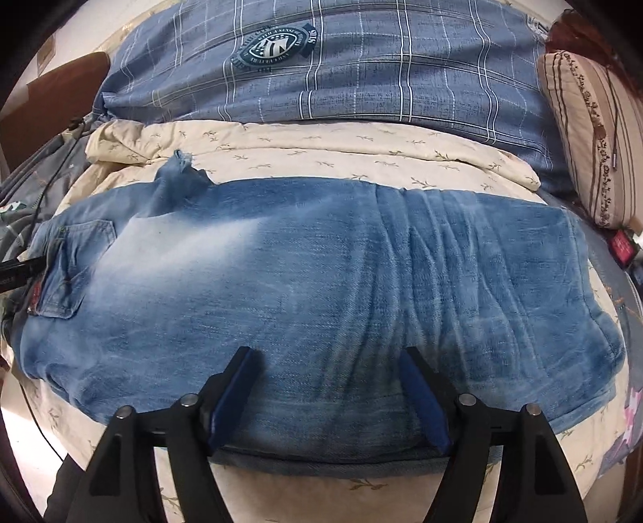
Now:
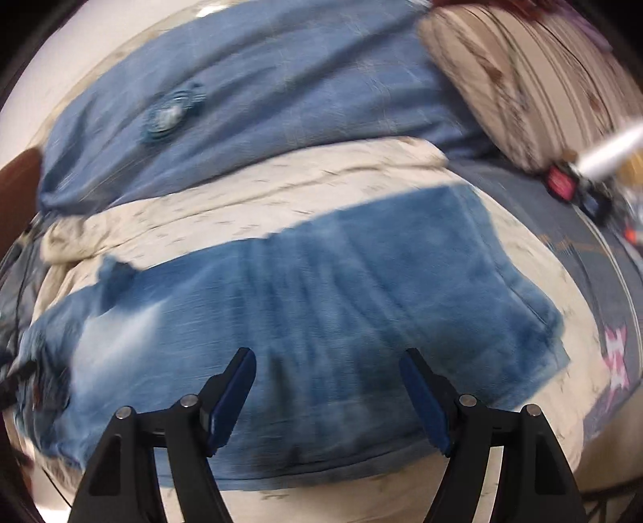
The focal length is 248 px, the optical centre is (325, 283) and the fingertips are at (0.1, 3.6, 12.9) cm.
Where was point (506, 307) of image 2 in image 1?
[586, 333]
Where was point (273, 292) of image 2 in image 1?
[415, 249]
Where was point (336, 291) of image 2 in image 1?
[477, 269]
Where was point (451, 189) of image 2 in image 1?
[564, 215]
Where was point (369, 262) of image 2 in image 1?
[504, 252]
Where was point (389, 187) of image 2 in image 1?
[498, 190]
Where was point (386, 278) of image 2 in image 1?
[513, 273]
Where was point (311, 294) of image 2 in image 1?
[454, 264]
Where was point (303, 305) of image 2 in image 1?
[445, 273]
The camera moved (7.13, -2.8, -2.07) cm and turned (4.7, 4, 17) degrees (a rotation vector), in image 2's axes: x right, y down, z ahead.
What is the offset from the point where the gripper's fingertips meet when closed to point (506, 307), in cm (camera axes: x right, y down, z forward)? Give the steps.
Same point in image 1: (586, 333)
Lens distortion: too large to triangulate
Estimated depth ≈ 14.0 cm
Right of the camera ≈ 12.7 cm
Down from the camera ≈ 1.7 cm
From the fingertips = (right, down, depth) − fingertips = (12.7, 1.7, 14.0) − (0.1, 3.6, 12.9) = (12.6, -1.9, 1.1) cm
Between the fingers? no
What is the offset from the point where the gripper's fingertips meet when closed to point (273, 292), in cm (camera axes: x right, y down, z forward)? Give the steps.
Same point in image 1: (415, 249)
Lens distortion: small
With the camera's turn undone = (415, 249) rotated by (-4.7, -4, -17) degrees = (385, 248)
Parallax in x = 385 − 273 = 112 px
Pixels from centre = 385 − 325 = 60 px
Depth = (focal length × move right − pixels from centre × move ahead) / parallax = (248 × 7.13 − 60 × (-2.07)) / 112 = (1768.24 − (-124.2)) / 112 = 1892.44 / 112 = 16.9 cm
Right of the camera = (x − centre x) × depth / focal length = (273 − 325) × 16.9 / 248 = -3.5 cm
Down from the camera = (y − centre y) × depth / focal length = (292 − 283) × 16.9 / 248 = 0.6 cm
From the fingertips = (right, down, depth) − fingertips = (-3.5, 0.6, 16.9) − (0.1, 3.6, 12.9) = (-3.6, -3.0, 4.0) cm
Between the fingers? no
